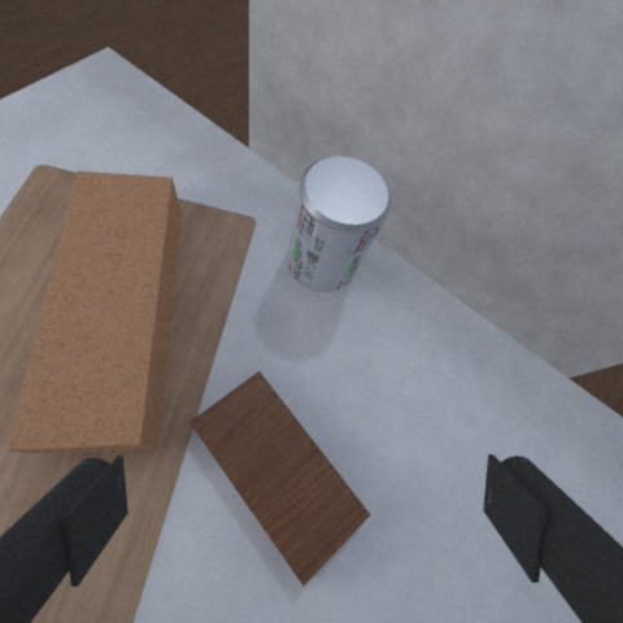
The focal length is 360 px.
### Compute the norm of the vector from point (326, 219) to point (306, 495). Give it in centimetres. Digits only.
20.6

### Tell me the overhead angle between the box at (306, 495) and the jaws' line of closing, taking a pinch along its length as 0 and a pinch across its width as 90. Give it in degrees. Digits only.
50

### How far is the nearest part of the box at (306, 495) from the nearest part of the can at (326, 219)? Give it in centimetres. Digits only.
9.9

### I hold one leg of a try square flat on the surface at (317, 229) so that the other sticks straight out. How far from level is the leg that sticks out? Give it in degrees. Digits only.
1

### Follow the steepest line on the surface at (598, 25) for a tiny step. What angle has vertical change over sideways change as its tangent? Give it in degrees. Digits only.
90

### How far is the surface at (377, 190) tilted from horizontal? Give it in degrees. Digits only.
0

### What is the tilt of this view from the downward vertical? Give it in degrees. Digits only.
25

